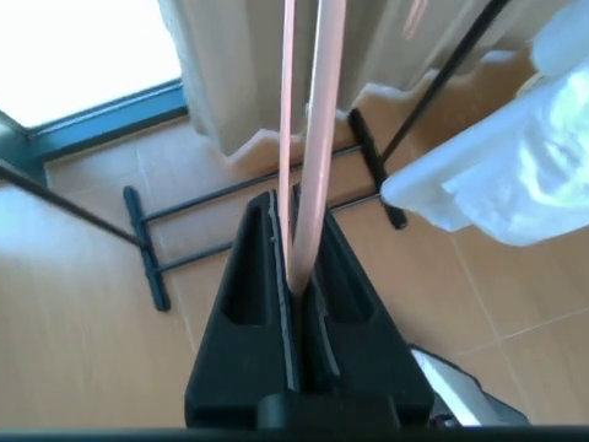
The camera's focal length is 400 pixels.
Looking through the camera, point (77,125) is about 1.261 meters away.
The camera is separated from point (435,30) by 0.920 meters.
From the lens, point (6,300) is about 1.175 meters away.
